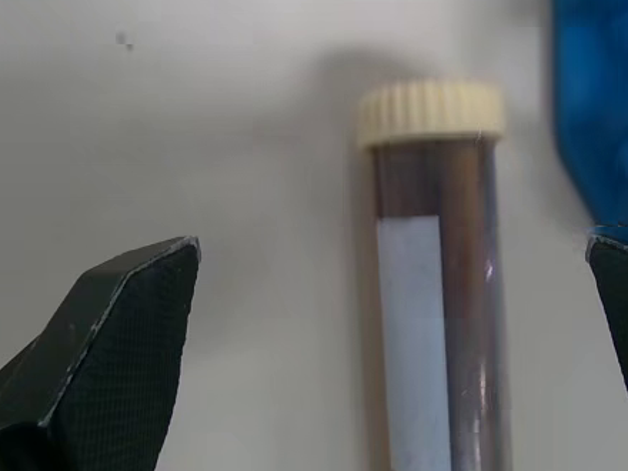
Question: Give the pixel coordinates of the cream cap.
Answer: <431, 113>

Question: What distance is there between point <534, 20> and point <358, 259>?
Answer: Approximately 8.9 centimeters.

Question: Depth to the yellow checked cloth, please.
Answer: Not in view.

